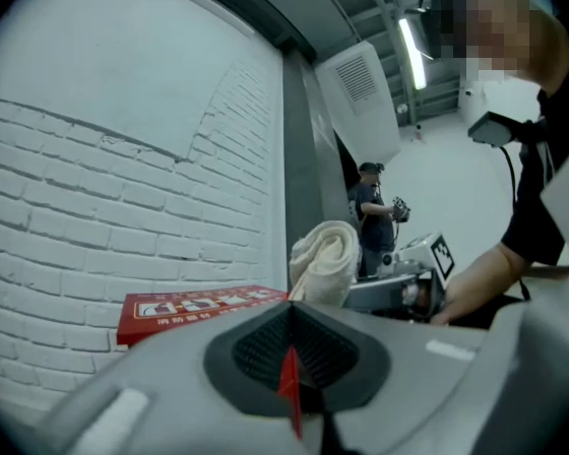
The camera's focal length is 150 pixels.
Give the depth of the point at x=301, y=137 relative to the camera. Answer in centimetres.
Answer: I'd estimate 85.2 centimetres.
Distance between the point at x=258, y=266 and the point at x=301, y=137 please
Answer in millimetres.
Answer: Looks like 778 millimetres.
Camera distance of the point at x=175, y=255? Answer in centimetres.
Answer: Looks like 41.3 centimetres.
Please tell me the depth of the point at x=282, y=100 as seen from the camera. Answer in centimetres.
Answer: I'd say 102.5 centimetres.
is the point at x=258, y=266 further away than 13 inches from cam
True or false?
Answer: true
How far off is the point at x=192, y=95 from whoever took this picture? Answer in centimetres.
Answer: Depth: 50.1 centimetres.
